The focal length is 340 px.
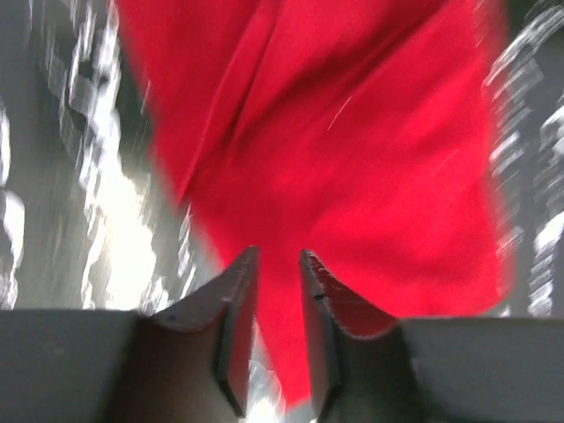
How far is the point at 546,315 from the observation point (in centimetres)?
28.7

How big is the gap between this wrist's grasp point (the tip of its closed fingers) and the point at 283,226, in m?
0.07

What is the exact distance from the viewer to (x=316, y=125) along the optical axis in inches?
8.33

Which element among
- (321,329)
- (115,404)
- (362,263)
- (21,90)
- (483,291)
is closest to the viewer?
(115,404)

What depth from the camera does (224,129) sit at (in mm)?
202

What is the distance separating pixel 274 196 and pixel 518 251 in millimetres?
202

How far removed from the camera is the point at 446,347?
3.2 cm

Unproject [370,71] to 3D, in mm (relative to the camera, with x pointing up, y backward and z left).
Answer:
(89, -213, -54)

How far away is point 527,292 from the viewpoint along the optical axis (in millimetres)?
278

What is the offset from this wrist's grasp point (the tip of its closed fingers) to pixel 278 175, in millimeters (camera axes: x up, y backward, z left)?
(43, -64, 1)

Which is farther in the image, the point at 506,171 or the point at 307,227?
the point at 506,171

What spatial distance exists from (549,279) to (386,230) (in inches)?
6.28

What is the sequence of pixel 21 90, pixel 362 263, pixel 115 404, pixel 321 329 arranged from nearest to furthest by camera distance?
pixel 115 404 → pixel 321 329 → pixel 21 90 → pixel 362 263

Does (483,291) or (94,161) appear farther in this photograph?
(483,291)

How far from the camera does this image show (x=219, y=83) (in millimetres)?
198

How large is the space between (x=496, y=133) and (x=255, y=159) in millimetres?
174

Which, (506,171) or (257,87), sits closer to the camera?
(257,87)

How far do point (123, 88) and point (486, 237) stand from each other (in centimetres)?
26.7

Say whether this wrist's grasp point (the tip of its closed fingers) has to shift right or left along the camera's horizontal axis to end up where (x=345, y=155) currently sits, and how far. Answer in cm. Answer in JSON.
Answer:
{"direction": "right", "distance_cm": 4.1}

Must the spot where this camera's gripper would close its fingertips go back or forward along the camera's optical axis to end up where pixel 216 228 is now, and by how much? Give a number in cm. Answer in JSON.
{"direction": "forward", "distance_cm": 6.6}

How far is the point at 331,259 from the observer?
0.763ft

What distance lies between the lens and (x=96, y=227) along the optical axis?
20.3 cm

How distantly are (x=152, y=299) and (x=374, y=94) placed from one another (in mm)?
192

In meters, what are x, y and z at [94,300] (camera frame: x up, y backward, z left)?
(-0.054, -0.212, 0.117)

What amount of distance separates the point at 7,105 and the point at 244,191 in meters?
0.14

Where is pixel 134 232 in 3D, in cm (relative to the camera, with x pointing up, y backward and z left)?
(-1.1, -20.8, 9.1)

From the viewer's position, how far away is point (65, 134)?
0.19m
